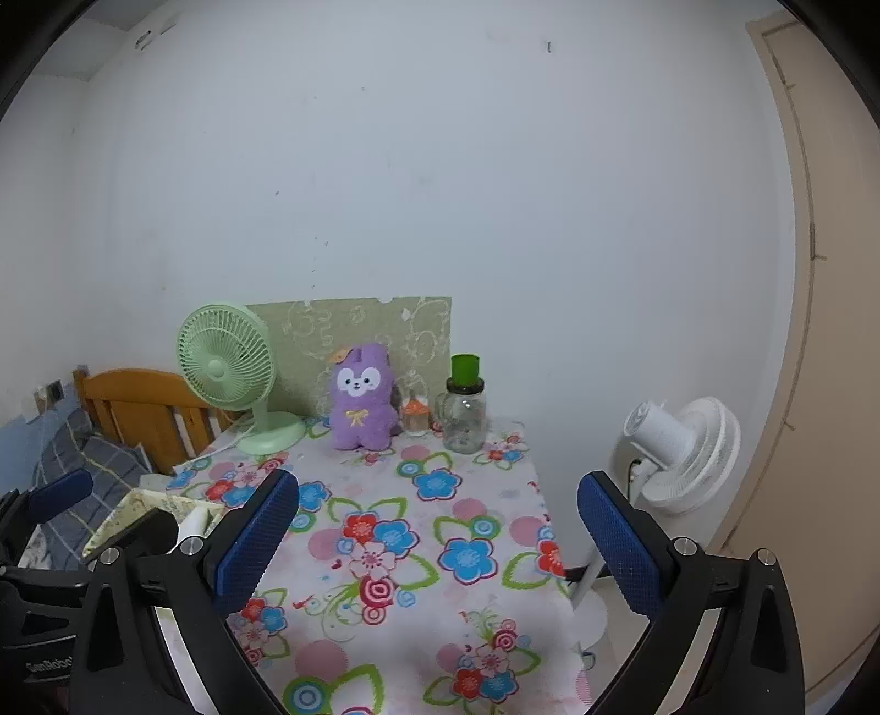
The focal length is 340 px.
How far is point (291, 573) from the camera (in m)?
0.376
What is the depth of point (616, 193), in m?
0.605
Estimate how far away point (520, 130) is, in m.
0.571
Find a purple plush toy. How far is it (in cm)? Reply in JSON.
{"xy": [362, 398], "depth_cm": 67.2}
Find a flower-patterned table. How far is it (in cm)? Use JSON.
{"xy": [384, 550], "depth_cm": 43.3}
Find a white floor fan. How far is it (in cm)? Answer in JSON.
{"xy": [682, 450], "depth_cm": 58.8}
